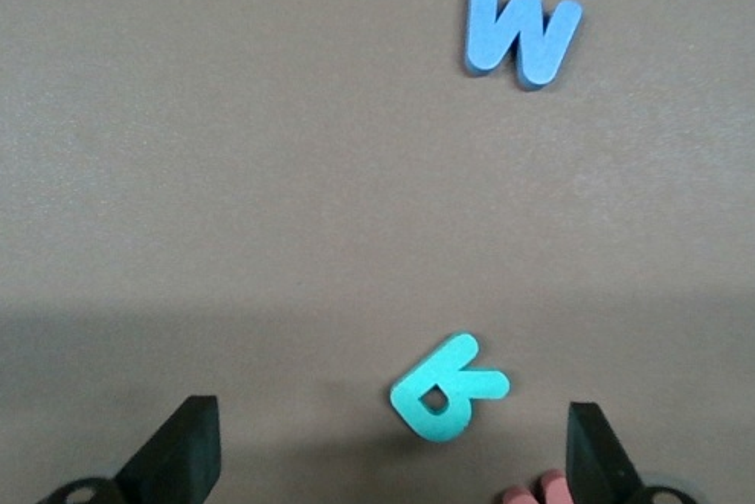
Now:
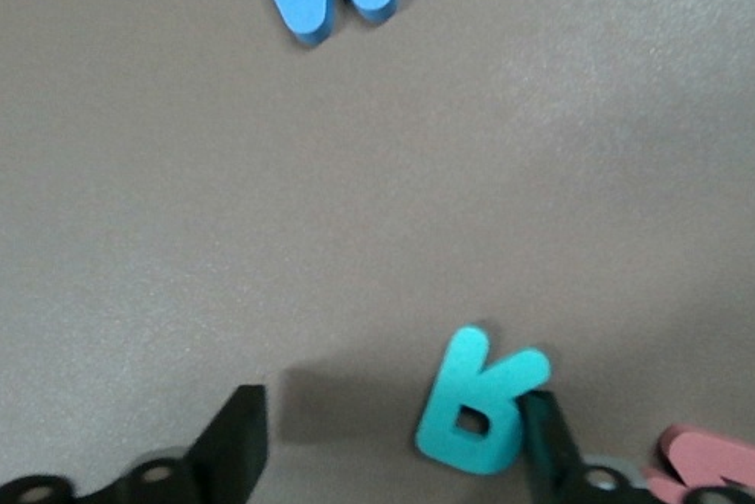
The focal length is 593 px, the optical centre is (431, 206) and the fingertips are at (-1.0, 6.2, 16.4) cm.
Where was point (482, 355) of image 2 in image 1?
[470, 358]
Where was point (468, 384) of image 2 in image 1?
[449, 372]
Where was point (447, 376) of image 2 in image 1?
[439, 361]
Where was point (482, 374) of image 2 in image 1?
[461, 371]
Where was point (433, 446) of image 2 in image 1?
[401, 404]
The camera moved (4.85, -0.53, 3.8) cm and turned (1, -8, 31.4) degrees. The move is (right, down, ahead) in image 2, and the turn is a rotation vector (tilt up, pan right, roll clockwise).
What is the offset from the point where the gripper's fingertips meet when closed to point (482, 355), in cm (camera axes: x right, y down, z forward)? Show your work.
In image 1: (470, 358)
Lens distortion: small
With the camera's turn undone = (470, 358) rotated by (-1, 8, -31.4) degrees = (630, 306)
Shift in x = 630 − 482 = 148 px
Pixels from centre = 630 − 431 = 199 px
Depth = (focal length × move right − pixels from centre × move ahead) ÷ shift = (593 × 4.85 − 199 × 3.8) ÷ 148 = (2876.05 − 756.2) ÷ 148 = 2119.85 ÷ 148 = 14.3 cm
Right of the camera = (x − centre x) × depth ÷ focal length = (482 − 431) × 14.3 ÷ 593 = 1.2 cm
Down from the camera = (y − centre y) × depth ÷ focal length = (355 − 206) × 14.3 ÷ 593 = 3.6 cm
Offset = (right, down, depth) − fingertips = (1.2, 3.6, 14.3) − (-1.0, 6.2, 16.4) = (2.2, -2.6, -2.1) cm
Is that point where the fingertips would close? no
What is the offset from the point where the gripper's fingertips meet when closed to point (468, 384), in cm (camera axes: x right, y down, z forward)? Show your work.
In image 1: (449, 372)
Lens distortion: small
With the camera's turn undone = (449, 372) rotated by (-1, 8, -31.4) degrees = (619, 330)
Shift in x = 619 − 468 = 151 px
Pixels from centre = 619 − 431 = 188 px
Depth = (focal length × move right − pixels from centre × move ahead) ÷ shift = (593 × 4.85 − 188 × 3.8) ÷ 151 = (2876.05 − 714.4) ÷ 151 = 2161.65 ÷ 151 = 14.3 cm
Right of the camera = (x − centre x) × depth ÷ focal length = (468 − 431) × 14.3 ÷ 593 = 0.9 cm
Down from the camera = (y − centre y) × depth ÷ focal length = (384 − 206) × 14.3 ÷ 593 = 4.3 cm
Offset = (right, down, depth) − fingertips = (0.9, 4.3, 14.3) − (-1.0, 6.2, 16.4) = (1.9, -1.9, -2.1) cm
Is that point where the fingertips would close? no
